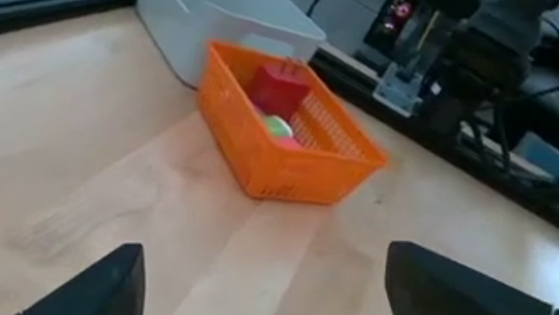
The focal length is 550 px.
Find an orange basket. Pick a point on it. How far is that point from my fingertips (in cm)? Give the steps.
Where the fingertips would meet: pixel (263, 261), depth: about 11.0 cm
Orange basket: pixel (315, 174), depth: about 40.1 cm
Ahead = object depth - fingertip depth = 40.1 - 11.0 = 29.1 cm
Right of the fingertips: about 6.5 cm
Down from the fingertips: about -1.3 cm
Total distance = sqrt(ahead^2 + right^2 + down^2) = sqrt(29.1^2 + 6.5^2 + (-1.3)^2) = 29.8 cm
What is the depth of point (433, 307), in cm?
8.7
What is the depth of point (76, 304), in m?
0.078
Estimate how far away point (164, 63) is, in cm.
52.8
